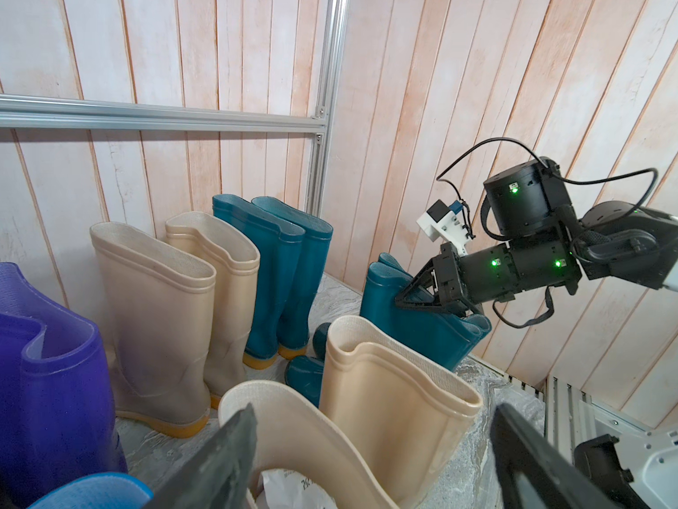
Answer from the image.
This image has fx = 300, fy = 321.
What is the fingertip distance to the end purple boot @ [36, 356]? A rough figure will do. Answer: roughly 11 inches
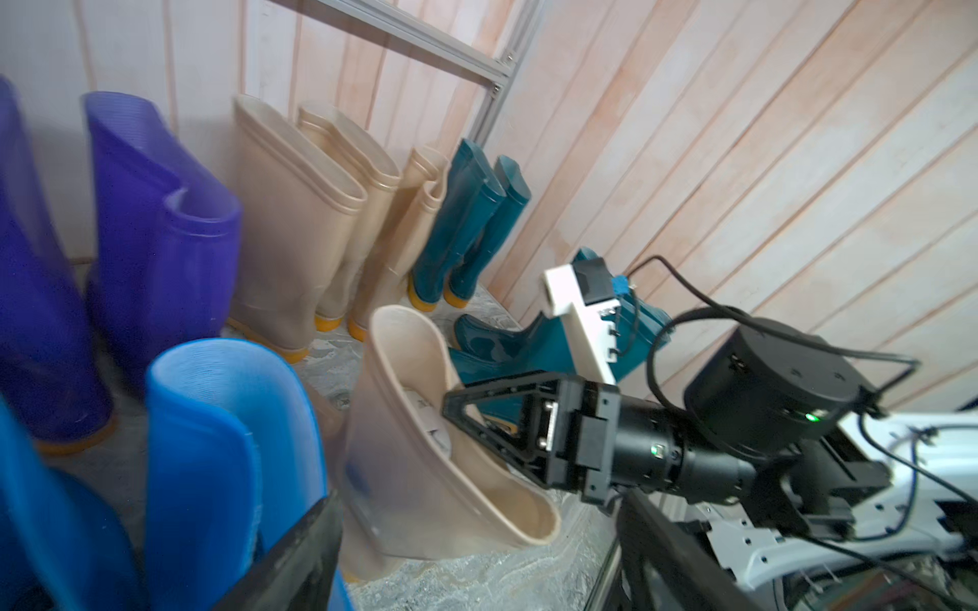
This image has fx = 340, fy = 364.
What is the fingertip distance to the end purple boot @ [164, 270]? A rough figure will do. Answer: roughly 11 inches
